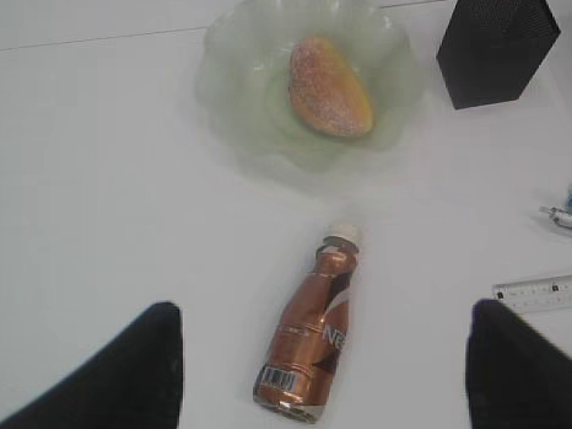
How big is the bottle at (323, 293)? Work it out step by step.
Physical span ≈ 16.2 cm
Endpoints: (283, 413), (346, 226)
Apparent span = √((346 - 283)² + (413 - 226)²) = 197 px
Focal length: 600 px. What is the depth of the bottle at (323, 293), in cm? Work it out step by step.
Depth = focal length × physical span / apparent span = 600 × 16.2 / 197 = 49.3 cm
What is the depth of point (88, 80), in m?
0.631
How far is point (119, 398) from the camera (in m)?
0.087
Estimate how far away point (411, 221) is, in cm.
58.1
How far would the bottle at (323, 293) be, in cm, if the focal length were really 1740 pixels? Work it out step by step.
Depth = focal length × physical span / apparent span = 1740 × 16.2 / 197 = 143.1 cm
